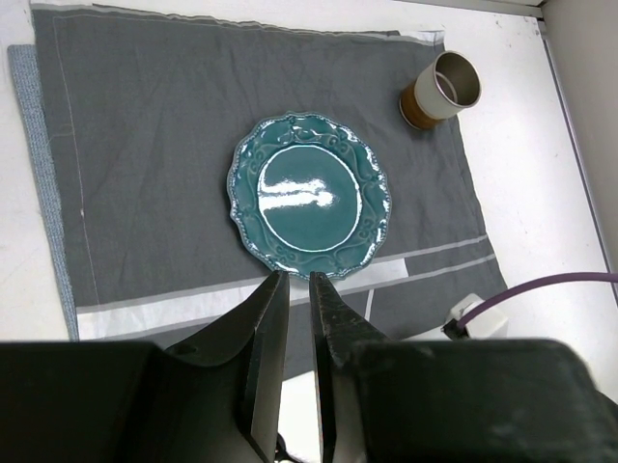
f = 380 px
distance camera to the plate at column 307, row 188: 0.454 m
